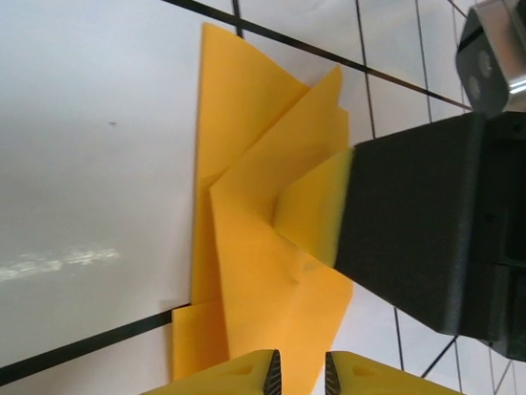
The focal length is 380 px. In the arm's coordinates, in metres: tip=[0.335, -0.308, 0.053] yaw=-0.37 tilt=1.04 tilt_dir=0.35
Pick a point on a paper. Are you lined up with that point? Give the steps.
Paper: pixel (271, 285)
Spot straight below the gripper: (195, 348)
Gap right in the image: about 0.032 m
Gap up in the image: about 0.020 m
Image right, in the arm's axes = (cos(yaw), sin(yaw)) = (cos(-0.37), sin(-0.37)) = (0.932, -0.362)
Image up, in the arm's axes = (-sin(yaw), cos(yaw)) = (0.362, 0.932)
Move = gap right * image right + gap up * image up = 0.032 * (0.932, -0.362) + 0.020 * (0.362, 0.932) = (0.037, 0.007) m
Goal = tip + move = (0.335, -0.308) + (0.037, 0.007) = (0.372, -0.301) m
Length of the move = sqrt(0.037^2 + 0.007^2) = 0.038 m
Lined up (within 0.02 m)? 0.038 >= 0.02, so no
